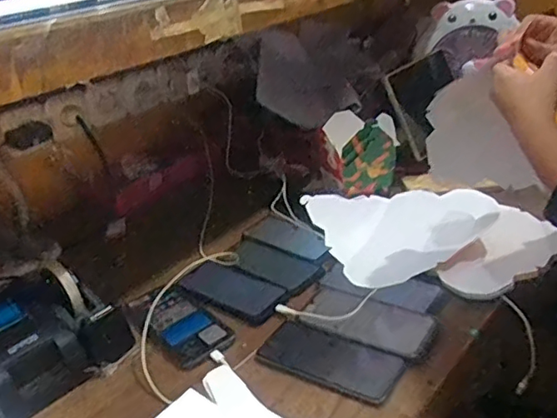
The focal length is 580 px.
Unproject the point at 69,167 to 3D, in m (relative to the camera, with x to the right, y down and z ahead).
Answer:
(-0.350, -0.069, 0.973)

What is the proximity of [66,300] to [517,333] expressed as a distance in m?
0.58

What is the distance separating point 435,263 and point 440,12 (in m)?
0.58

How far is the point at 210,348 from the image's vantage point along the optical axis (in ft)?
2.35

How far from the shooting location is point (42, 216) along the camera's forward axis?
97.0 cm

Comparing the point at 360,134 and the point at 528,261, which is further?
the point at 360,134

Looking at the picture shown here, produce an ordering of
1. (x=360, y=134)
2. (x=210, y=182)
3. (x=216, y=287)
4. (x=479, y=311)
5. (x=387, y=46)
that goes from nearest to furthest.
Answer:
(x=479, y=311), (x=216, y=287), (x=360, y=134), (x=210, y=182), (x=387, y=46)

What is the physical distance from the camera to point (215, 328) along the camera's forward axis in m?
0.74

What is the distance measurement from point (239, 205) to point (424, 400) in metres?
0.48

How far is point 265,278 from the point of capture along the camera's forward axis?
2.713 ft

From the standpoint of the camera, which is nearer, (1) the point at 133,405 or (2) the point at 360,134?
(1) the point at 133,405

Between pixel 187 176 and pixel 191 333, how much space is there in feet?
1.18

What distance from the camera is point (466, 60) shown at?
1250 mm

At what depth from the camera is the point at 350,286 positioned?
30.70 inches

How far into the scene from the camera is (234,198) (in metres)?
0.99

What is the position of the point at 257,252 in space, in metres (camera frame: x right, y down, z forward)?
(-0.031, 0.066, 0.879)

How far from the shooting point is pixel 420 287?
76.7 cm

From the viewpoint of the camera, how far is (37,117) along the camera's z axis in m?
0.94

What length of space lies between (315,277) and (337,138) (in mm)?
349

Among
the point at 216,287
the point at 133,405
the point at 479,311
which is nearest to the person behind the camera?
the point at 133,405

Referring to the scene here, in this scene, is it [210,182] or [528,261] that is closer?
[528,261]

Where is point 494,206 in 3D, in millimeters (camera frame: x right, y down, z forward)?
(343, -3, 920)

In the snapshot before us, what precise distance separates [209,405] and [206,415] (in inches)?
0.42
